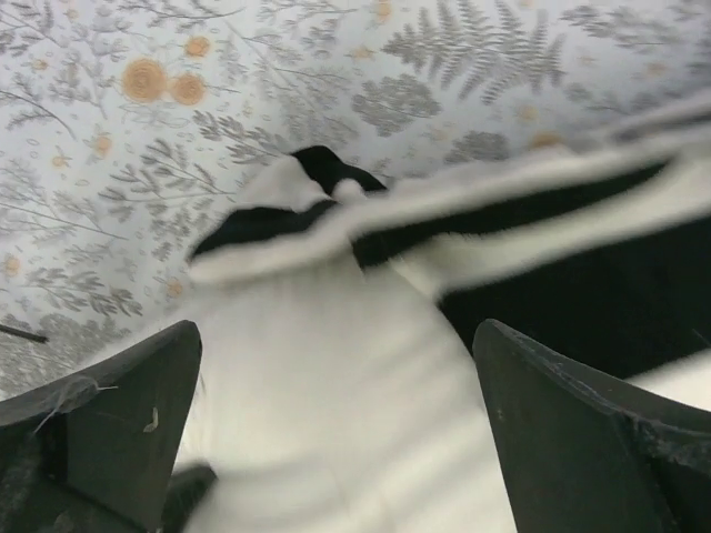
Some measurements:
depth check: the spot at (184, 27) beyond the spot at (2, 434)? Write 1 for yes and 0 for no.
1

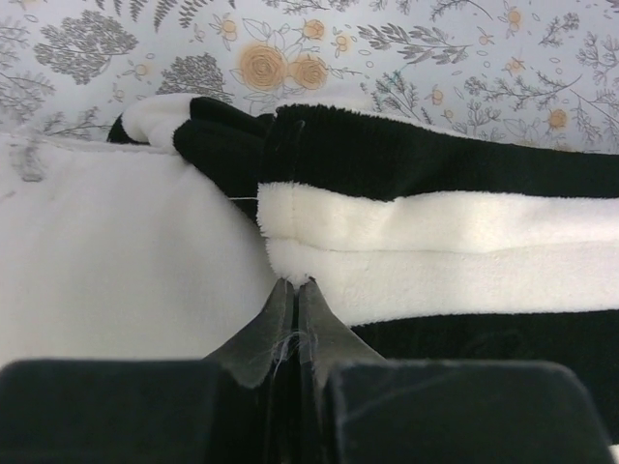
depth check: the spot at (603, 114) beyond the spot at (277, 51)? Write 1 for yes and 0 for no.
1

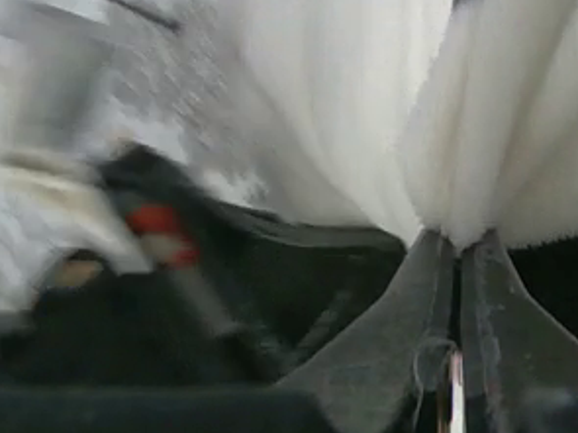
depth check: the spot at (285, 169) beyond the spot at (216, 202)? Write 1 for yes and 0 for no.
1

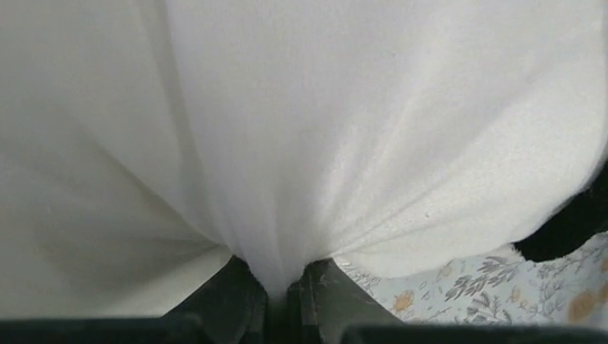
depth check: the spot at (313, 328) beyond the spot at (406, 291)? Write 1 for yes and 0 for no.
0

